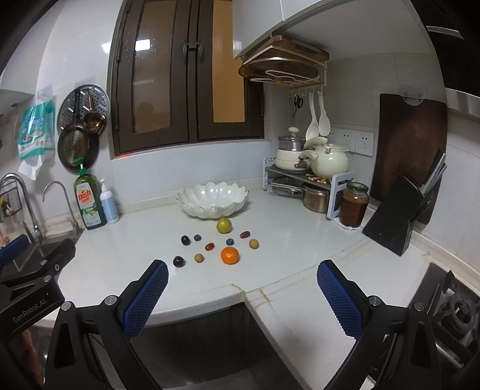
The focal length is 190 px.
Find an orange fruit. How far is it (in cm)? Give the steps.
Pixel: (229, 255)
Edges: (220, 255), (239, 255)
Span in pixels = 239 − 220 = 19 px
True span ≈ 4.6 cm
Distance = focal length × true span ÷ span in pixels = 190 × 4.6 ÷ 19 = 46.0 cm
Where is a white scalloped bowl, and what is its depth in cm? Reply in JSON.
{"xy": [212, 201], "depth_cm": 80.4}
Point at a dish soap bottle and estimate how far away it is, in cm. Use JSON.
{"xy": [107, 199], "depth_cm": 59.7}
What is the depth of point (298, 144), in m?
0.73
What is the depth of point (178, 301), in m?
0.33
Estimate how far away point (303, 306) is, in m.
0.32
